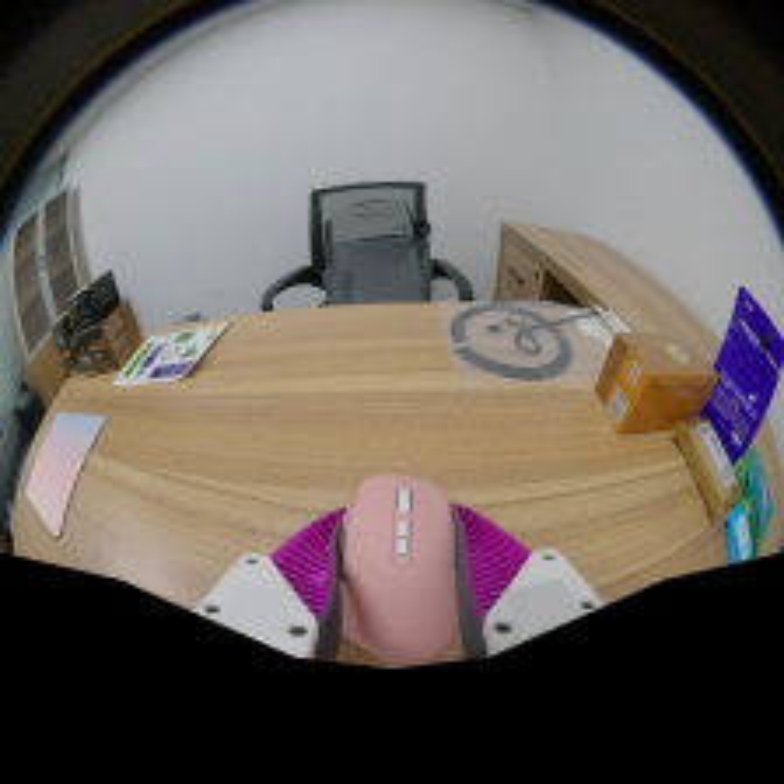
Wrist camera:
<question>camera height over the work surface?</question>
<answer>7.8 inches</answer>
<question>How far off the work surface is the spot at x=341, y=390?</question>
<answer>0.0 inches</answer>
